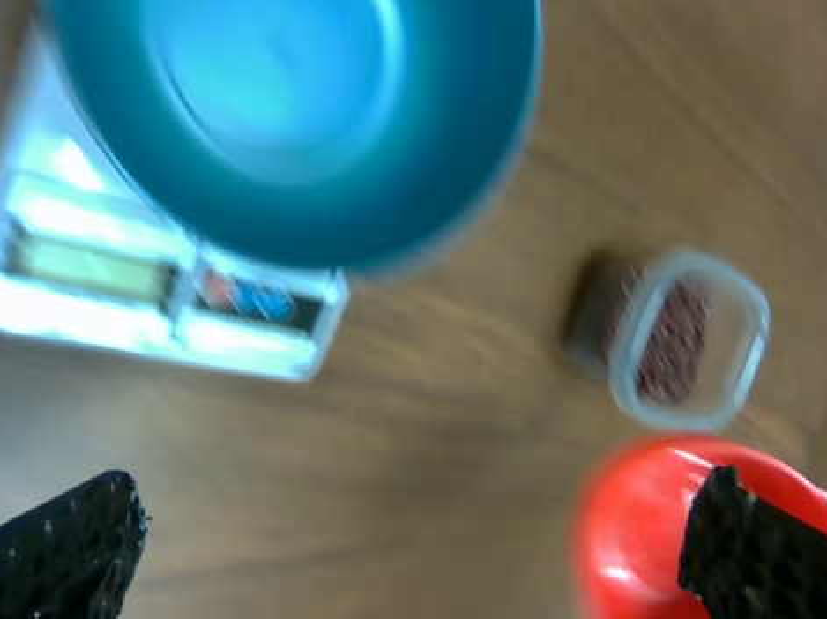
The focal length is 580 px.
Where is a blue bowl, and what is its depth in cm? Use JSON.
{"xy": [309, 110], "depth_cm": 24.5}
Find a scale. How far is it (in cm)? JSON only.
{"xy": [90, 275], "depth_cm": 23.6}
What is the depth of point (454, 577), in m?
0.429
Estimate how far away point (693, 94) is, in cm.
44.3
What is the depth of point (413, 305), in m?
0.349
